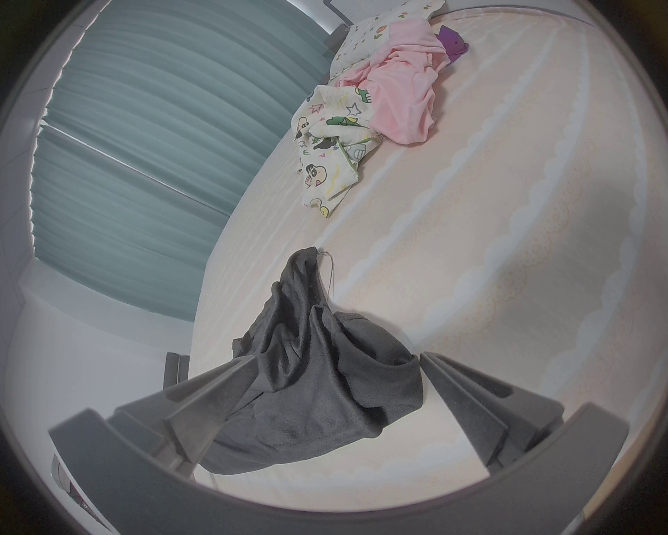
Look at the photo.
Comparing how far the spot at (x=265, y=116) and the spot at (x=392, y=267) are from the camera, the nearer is the spot at (x=392, y=267).
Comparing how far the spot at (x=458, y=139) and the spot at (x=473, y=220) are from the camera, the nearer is the spot at (x=473, y=220).
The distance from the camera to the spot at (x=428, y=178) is fifteen centimetres.
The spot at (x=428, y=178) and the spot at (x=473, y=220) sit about six centimetres from each other.
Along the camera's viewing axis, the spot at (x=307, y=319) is sixteen centimetres out.
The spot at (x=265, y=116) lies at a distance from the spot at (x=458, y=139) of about one hundred fifty-one centimetres.
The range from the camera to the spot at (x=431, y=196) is fourteen centimetres.
